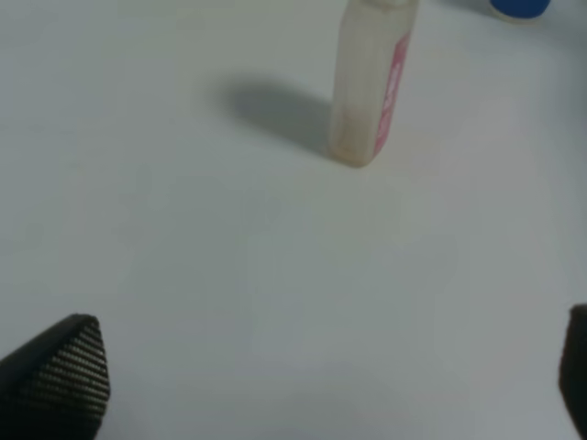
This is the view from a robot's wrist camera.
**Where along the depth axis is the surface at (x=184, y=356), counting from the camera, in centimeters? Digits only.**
27.9

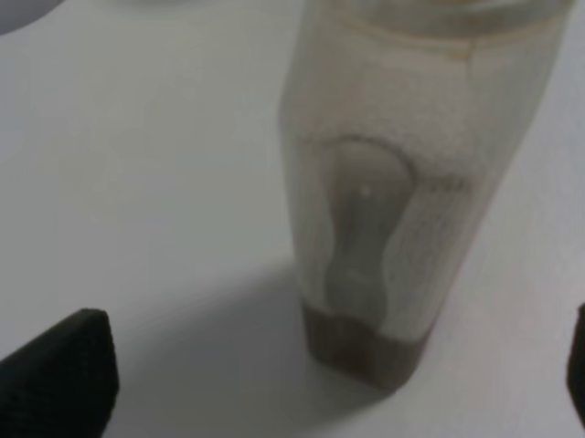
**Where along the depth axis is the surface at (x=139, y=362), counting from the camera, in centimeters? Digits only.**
13.3

